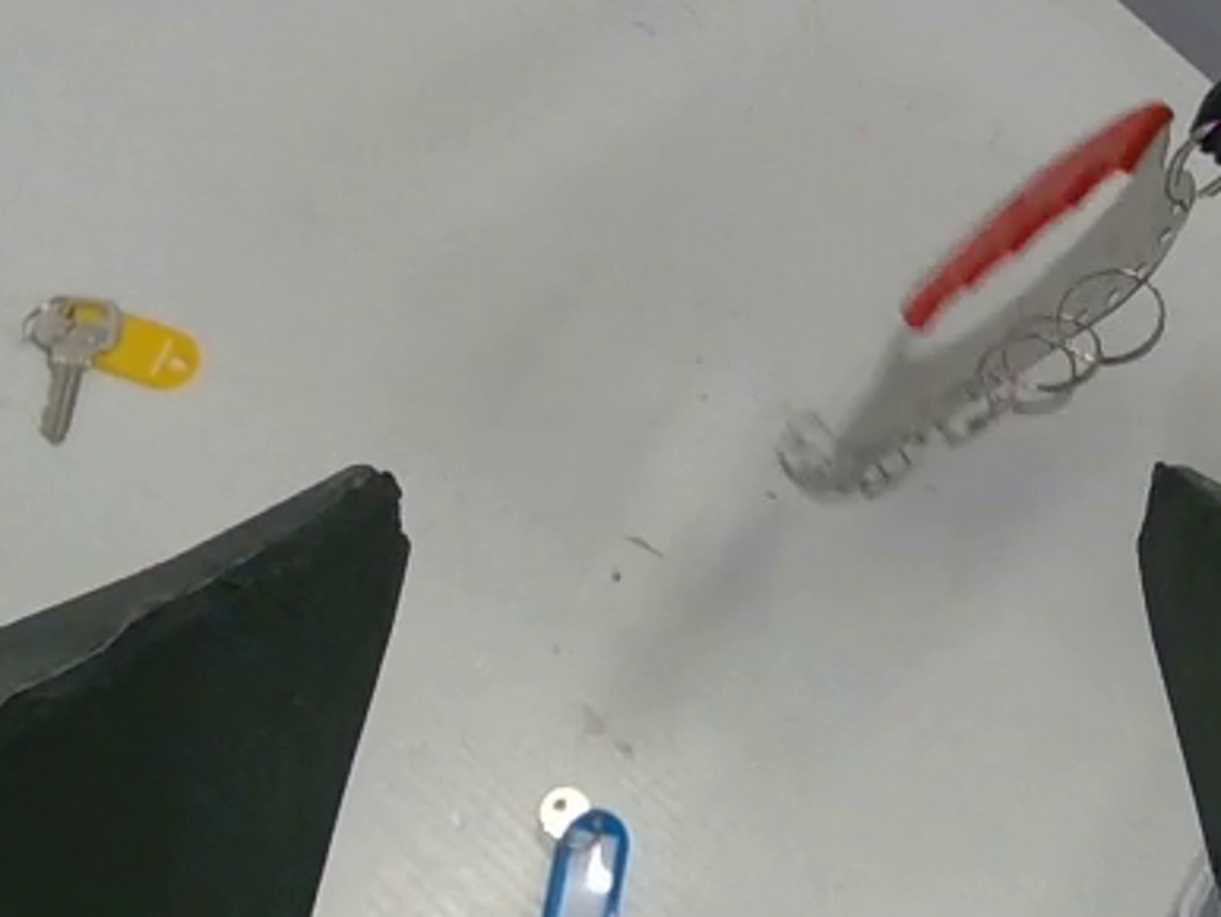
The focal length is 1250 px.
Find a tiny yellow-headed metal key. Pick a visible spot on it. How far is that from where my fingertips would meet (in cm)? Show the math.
Where the fingertips would meet: at (774, 488), depth ≈ 14.9 cm
Tiny yellow-headed metal key: at (156, 355), depth ≈ 42.2 cm
Forward = object depth − fingertip depth = 42.2 − 14.9 = 27.3 cm
Right of the fingertips ≈ -21.1 cm
Down from the fingertips ≈ -1.2 cm
Distance = √(forward² + right² + down²) = √(27.3² + (-21.1)² + (-1.2)²) = 34.5 cm
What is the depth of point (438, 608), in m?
0.414
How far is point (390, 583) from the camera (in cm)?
14.5
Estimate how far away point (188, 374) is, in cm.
42.3
